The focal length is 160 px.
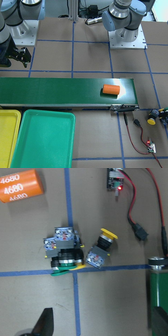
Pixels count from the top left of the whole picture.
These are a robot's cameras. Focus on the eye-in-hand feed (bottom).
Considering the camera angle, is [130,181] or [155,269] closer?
[155,269]

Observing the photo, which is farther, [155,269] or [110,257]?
[110,257]

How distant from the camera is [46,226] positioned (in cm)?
34.9

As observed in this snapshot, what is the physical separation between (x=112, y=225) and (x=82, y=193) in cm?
9.4

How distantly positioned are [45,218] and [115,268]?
186 mm

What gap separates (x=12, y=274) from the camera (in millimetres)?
357

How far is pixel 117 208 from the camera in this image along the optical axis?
34.8 cm

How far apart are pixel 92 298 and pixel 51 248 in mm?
145

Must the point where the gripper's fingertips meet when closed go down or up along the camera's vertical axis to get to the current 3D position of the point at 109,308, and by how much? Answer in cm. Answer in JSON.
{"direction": "down", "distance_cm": 7.0}

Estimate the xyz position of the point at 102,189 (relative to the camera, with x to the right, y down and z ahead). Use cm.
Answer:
(4.1, -13.4, 34.4)

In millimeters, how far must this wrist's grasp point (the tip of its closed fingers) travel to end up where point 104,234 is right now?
192

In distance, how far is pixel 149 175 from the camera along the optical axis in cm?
34.3

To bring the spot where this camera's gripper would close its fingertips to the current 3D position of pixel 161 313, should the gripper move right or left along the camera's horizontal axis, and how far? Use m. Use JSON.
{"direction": "right", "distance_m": 0.044}

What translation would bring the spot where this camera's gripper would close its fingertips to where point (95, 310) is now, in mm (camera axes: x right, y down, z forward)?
(8, 75, 207)

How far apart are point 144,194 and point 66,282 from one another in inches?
10.13

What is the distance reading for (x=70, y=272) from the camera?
0.358 meters

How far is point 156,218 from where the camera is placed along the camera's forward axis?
13.83 inches

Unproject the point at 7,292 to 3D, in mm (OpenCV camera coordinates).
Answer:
(-166, 89, 360)

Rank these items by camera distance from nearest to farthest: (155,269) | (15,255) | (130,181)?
(155,269) → (130,181) → (15,255)

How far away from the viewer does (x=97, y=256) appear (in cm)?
32.7

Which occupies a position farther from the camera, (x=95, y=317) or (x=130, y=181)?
(x=95, y=317)

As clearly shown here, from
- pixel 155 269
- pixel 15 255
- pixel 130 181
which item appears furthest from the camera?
pixel 15 255

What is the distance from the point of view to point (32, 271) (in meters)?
0.357

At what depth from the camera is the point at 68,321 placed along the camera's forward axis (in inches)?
14.44

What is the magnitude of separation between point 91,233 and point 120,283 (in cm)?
12.9

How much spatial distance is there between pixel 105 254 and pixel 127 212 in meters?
0.106

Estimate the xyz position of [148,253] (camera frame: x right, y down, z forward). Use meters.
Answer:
(0.143, 0.003, 0.357)
